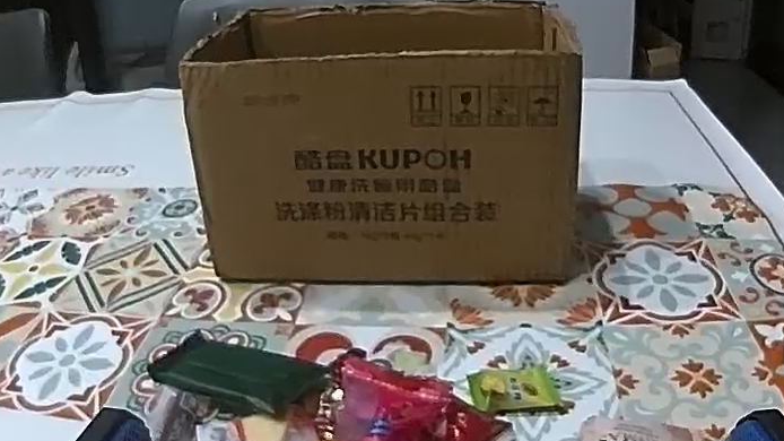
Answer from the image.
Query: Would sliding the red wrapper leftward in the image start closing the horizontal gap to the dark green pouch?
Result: yes
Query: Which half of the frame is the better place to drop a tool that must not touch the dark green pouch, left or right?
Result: right
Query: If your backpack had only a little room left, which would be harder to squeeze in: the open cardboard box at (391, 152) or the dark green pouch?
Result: the open cardboard box
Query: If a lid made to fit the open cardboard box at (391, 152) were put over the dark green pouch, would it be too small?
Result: no
